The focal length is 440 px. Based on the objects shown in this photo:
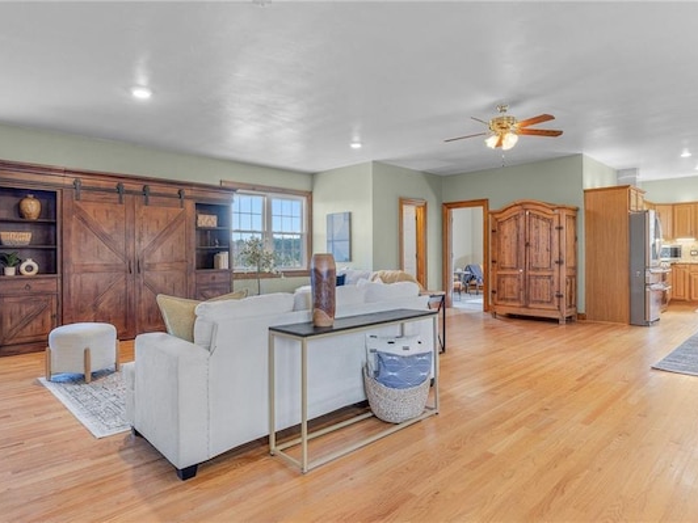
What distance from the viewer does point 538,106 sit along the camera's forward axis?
15.4 feet

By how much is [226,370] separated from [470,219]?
11.2 metres

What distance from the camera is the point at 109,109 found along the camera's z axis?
4.61m

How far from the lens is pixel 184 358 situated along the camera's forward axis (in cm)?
220

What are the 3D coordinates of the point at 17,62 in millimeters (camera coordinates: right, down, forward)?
(-2639, -1589, 3443)

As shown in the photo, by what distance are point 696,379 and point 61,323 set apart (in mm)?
6522

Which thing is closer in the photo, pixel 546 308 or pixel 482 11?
pixel 482 11

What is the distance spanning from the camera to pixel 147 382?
2483 mm

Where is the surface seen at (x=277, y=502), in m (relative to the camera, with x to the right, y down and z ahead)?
(-0.33, 1.10, 2.02)

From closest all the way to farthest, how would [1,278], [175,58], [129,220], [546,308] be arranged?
[175,58], [1,278], [129,220], [546,308]

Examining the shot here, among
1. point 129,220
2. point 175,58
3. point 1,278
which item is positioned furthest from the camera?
point 129,220

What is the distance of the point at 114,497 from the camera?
6.72ft

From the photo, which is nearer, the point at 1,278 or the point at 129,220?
the point at 1,278

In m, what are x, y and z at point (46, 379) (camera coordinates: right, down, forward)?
(-2.72, 1.06, 3.89)

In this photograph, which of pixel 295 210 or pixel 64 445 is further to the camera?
pixel 295 210

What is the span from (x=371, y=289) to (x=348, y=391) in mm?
788

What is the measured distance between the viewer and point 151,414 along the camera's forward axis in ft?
8.02

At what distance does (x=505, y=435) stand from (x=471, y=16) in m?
2.69

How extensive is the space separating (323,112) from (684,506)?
14.1ft

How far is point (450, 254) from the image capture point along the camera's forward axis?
9034 millimetres

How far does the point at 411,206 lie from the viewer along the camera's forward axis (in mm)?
9007

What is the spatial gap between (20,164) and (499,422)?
5.46 metres

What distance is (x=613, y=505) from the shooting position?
2.03 m
